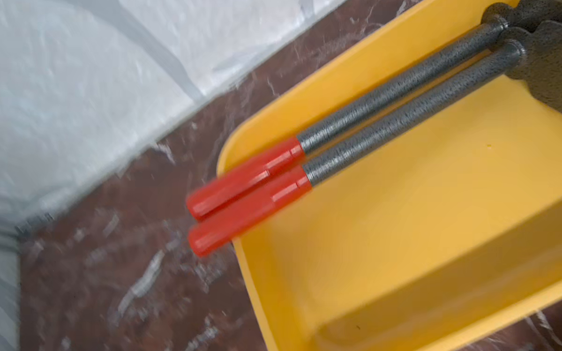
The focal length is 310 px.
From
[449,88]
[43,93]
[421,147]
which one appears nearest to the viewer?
[449,88]

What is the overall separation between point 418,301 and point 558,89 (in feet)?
0.690

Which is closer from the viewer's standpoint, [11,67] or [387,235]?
[387,235]

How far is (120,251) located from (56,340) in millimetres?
134

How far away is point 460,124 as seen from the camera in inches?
12.11

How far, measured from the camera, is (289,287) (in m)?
0.301

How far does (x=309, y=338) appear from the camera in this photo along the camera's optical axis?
0.272m

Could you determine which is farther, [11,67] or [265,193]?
[11,67]

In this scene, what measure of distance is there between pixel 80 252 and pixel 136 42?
0.283 meters

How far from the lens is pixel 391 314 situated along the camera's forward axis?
0.864ft

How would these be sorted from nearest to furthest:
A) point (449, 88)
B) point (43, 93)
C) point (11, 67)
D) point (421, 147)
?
1. point (449, 88)
2. point (421, 147)
3. point (11, 67)
4. point (43, 93)

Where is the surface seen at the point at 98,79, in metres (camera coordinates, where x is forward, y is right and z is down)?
(0.452, -0.238, -0.115)

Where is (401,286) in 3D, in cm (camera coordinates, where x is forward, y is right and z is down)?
(26.9, 11.0, 9.5)

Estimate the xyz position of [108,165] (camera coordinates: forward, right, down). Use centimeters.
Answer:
(53.3, -27.3, -1.1)

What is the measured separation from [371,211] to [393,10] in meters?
0.253

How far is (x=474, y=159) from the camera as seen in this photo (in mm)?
289

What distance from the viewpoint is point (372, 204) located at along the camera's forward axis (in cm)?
31.2

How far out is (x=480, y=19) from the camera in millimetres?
322

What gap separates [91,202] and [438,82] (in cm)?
49.7

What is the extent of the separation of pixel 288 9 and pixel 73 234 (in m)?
0.440

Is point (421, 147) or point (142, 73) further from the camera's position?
point (142, 73)

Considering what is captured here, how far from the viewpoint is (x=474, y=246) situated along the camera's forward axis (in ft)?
0.847

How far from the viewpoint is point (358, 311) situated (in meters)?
0.276
